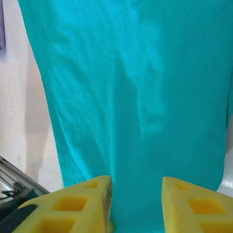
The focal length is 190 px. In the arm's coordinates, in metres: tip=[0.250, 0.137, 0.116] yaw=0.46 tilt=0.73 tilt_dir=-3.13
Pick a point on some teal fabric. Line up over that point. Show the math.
Teal fabric: pixel (140, 87)
Going straight down, the gripper lands at: (206, 140)
Gap right in the picture ≈ -0.074 m
Gap up in the picture ≈ 0.044 m
Picture right, in the arm's axes = (cos(yaw), sin(yaw)) = (cos(0.46), sin(0.46)) = (0.896, 0.444)
Picture up, in the arm's axes = (-sin(yaw), cos(yaw)) = (-0.444, 0.896)
Move = gap right × picture right + gap up × picture up = -0.074 × (0.896, 0.444) + 0.044 × (-0.444, 0.896) = (-0.086, 0.007) m
Target = tip + move = (0.250, 0.137) + (-0.086, 0.007) = (0.164, 0.144) m
Length of the move = √((-0.086)² + 0.007²) = 0.086 m
Lined up before moving (within 0.02 m)? 0.086 ≥ 0.02, so no
